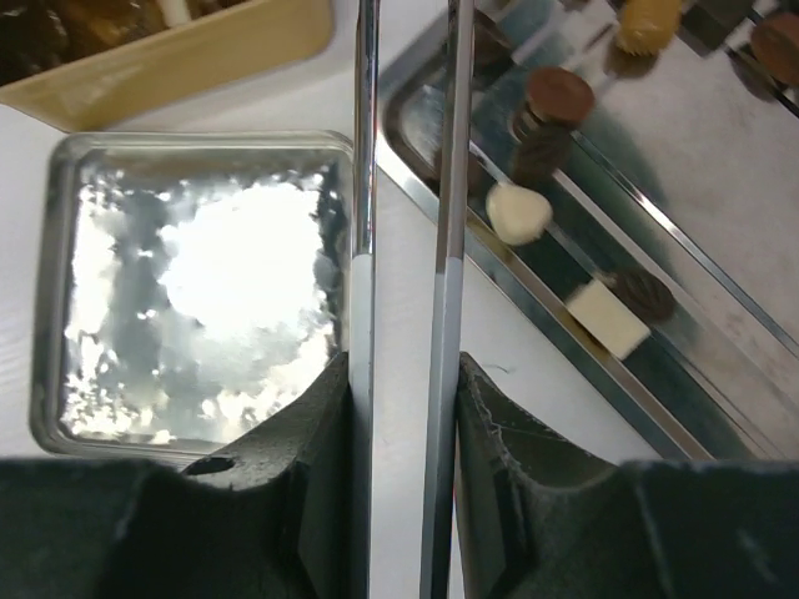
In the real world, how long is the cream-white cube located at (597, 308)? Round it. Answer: About 4 cm
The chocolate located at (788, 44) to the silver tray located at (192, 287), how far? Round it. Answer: About 33 cm
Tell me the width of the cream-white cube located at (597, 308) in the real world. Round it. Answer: About 2 cm
